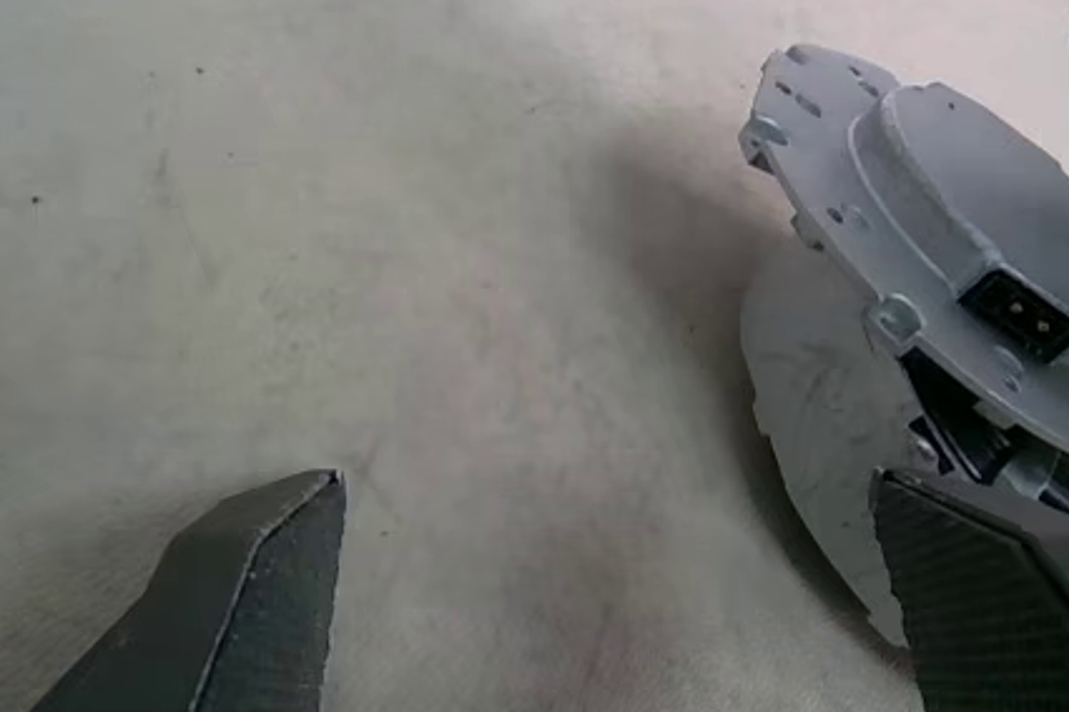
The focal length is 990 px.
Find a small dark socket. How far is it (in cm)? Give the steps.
Position in the image: (1020, 307)
Opposite edges: (977, 284), (1065, 347)
Apparent size = √((1065 - 977)² + (347 - 284)²) = 108 px
Actual size ≈ 1.5 cm
Depth = focal length · actual size / apparent size = 990 · 1.5 / 108 = 13.8 cm
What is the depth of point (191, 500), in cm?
9.7
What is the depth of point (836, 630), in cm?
13.3
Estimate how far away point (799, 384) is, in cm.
13.9
